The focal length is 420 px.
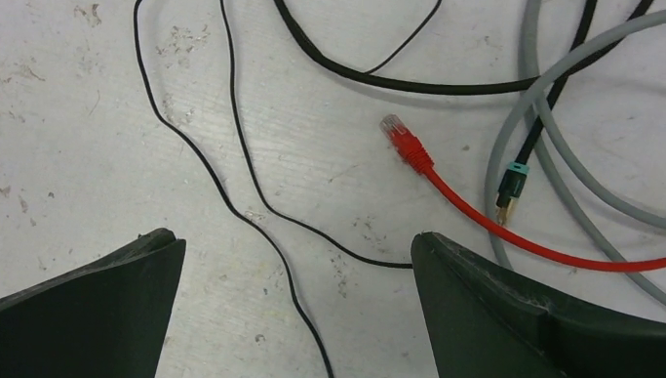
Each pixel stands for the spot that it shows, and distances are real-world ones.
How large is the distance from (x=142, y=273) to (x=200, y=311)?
0.180m

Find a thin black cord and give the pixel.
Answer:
(246, 155)

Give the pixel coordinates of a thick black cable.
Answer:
(391, 84)

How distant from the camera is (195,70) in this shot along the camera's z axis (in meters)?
0.281

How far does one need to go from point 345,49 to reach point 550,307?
0.236 meters

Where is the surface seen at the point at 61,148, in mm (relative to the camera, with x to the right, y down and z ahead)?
(-186, -27, 276)

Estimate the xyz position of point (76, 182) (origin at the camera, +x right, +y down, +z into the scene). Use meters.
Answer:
(-0.175, -0.005, 0.276)

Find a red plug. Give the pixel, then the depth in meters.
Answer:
(404, 141), 0.271 meters

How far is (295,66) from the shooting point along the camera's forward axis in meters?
0.283

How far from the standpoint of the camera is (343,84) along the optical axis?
0.285 metres

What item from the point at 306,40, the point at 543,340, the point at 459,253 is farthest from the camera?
the point at 306,40

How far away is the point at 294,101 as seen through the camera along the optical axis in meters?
0.283

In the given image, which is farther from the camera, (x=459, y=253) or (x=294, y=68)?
(x=294, y=68)

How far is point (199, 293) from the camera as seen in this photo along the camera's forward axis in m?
0.277

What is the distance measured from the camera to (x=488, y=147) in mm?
287

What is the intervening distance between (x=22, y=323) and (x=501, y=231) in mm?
249

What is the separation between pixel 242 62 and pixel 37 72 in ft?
0.470

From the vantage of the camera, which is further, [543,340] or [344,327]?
[344,327]

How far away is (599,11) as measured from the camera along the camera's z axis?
0.955 ft

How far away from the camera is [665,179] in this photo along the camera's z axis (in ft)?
0.951
